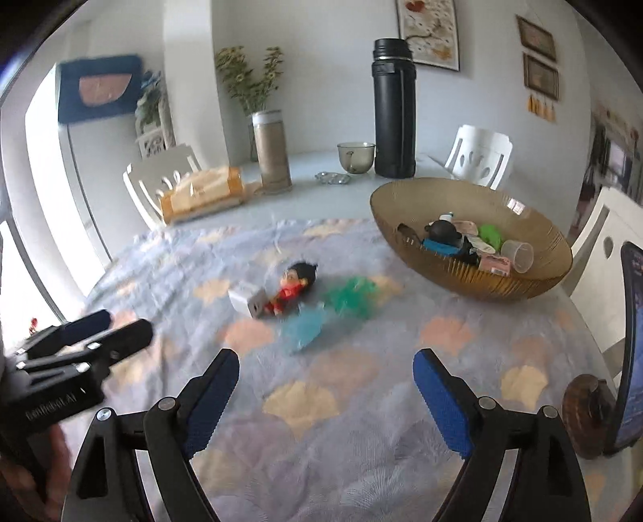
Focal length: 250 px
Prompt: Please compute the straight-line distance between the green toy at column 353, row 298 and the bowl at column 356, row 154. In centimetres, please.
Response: Approximately 48.7 cm

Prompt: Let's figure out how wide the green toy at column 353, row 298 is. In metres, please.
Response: Approximately 0.047 m

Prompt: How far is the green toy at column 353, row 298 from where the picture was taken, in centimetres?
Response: Approximately 23.5 cm

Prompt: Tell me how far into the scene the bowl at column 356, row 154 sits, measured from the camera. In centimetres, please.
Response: Approximately 57.1 cm

